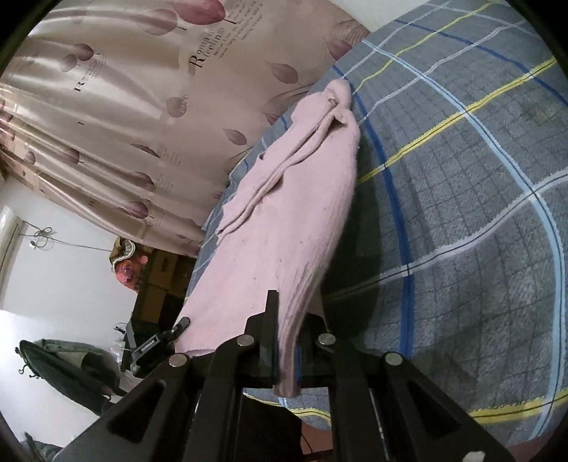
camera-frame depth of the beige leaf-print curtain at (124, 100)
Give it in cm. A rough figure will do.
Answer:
approx. 47 centimeters
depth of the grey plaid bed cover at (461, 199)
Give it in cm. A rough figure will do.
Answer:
approx. 11 centimeters
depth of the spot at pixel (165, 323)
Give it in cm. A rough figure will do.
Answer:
approx. 118 centimeters
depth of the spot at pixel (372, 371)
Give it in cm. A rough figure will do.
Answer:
approx. 7 centimeters
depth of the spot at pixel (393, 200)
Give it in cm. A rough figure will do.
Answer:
approx. 17 centimeters
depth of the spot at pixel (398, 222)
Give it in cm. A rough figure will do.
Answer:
approx. 16 centimeters
